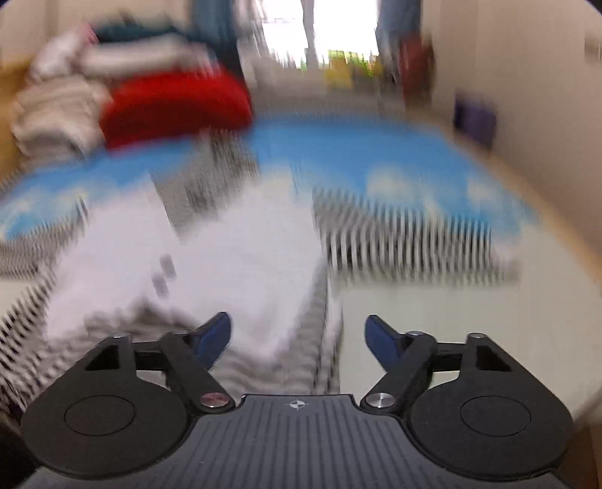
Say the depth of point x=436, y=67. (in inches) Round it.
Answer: about 44 in
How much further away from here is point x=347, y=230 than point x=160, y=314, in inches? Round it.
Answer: about 7 in
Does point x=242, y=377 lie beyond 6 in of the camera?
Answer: yes
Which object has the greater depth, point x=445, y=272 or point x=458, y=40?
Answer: point x=458, y=40
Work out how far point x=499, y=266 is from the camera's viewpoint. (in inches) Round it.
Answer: about 17 in
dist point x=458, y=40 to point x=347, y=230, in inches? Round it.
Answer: about 55 in
